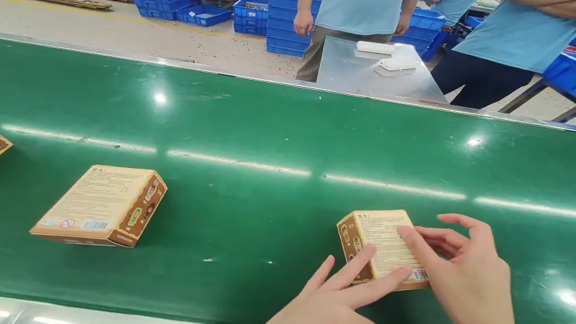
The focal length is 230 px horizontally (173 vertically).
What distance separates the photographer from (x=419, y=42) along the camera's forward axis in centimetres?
191.9

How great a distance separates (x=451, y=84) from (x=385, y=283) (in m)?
1.34

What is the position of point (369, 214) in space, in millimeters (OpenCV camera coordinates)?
(103, 85, 298)

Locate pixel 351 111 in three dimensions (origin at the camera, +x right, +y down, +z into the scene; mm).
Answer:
(161, -171, 558)

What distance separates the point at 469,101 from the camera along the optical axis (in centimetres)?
112.5

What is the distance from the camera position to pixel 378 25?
0.88m

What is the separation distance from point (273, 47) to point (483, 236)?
2.55 m

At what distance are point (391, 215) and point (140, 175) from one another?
32.2 cm

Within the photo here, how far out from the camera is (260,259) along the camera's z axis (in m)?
0.31

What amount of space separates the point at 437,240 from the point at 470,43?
118.3 cm

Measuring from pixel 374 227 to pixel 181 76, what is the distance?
603 millimetres

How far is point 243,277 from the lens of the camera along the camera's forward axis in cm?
29.2

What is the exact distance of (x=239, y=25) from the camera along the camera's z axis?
96.37 inches

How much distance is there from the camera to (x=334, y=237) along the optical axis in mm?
341

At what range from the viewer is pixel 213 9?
8.516ft

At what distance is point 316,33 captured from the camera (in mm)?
1028

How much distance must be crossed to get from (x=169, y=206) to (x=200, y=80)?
1.348ft

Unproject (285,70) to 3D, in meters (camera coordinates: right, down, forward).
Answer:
(-0.022, -1.136, 2.021)
